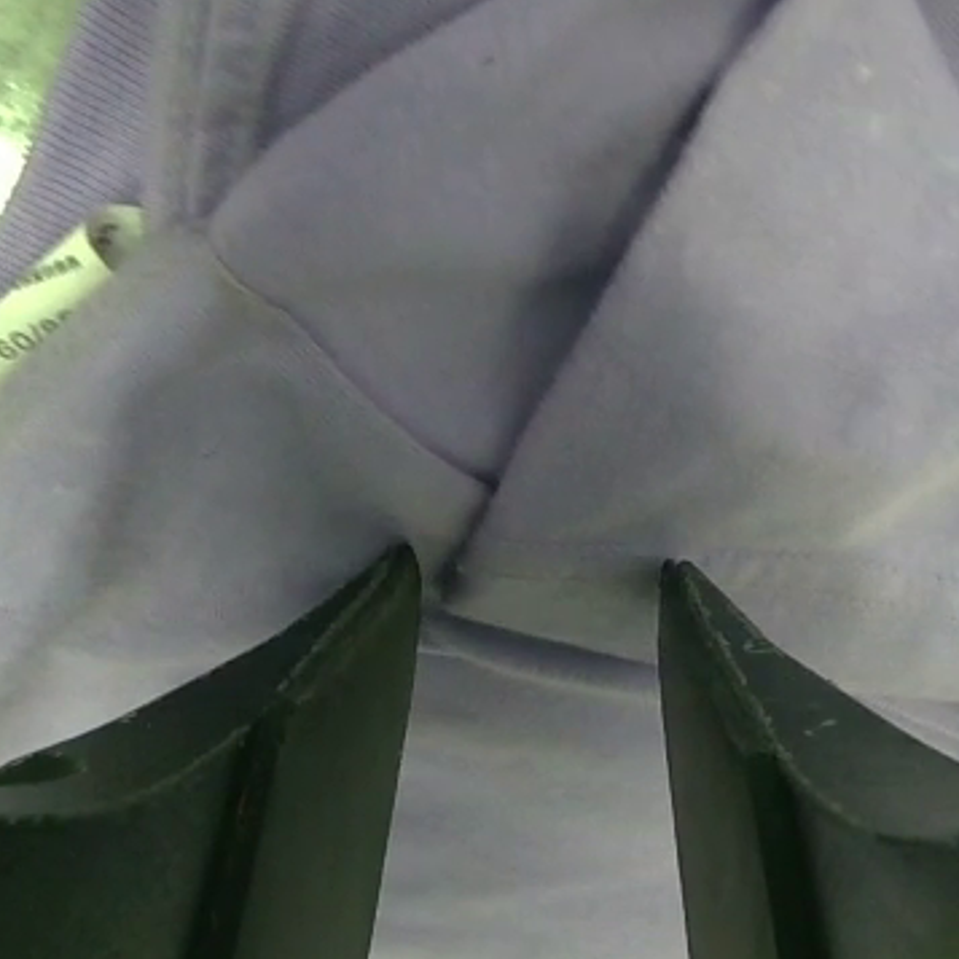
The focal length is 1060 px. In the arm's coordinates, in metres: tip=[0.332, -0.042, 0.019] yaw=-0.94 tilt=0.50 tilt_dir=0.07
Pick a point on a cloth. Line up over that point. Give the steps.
Cloth: pixel (887, 213)
Going straight down, the gripper lands at: (530, 569)
Error right in the picture ≈ 0.047 m
Error up in the picture ≈ 0.050 m
Picture right, in the arm's axes = (cos(yaw), sin(yaw)) = (cos(-0.94), sin(-0.94)) = (0.590, -0.808)
Picture up, in the arm's axes = (-sin(yaw), cos(yaw)) = (0.808, 0.590)
Move = error right × picture right + error up × picture up = 0.047 × (0.590, -0.808) + 0.050 × (0.808, 0.590) = (0.068, -0.008) m
Goal = tip + move = (0.332, -0.042) + (0.068, -0.008) = (0.400, -0.050) m
Length of the move = √(0.068² + (-0.008)²) = 0.068 m
Lined up before the move (within 0.02 m)? 0.068 ≥ 0.02, so no
